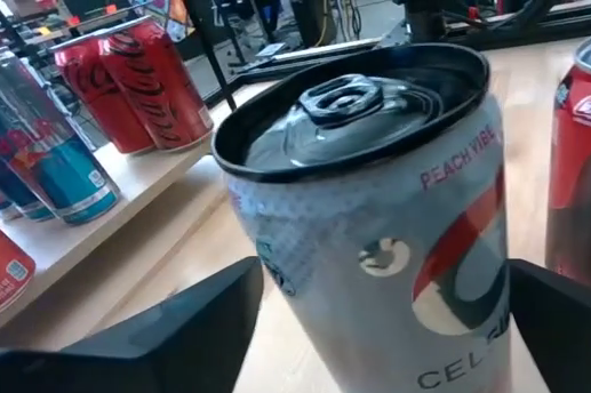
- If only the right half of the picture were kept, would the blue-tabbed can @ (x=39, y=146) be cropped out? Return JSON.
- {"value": "yes"}
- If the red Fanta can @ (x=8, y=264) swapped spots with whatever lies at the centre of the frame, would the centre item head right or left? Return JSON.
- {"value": "left"}
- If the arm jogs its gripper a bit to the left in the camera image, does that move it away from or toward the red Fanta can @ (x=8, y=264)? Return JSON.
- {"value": "toward"}
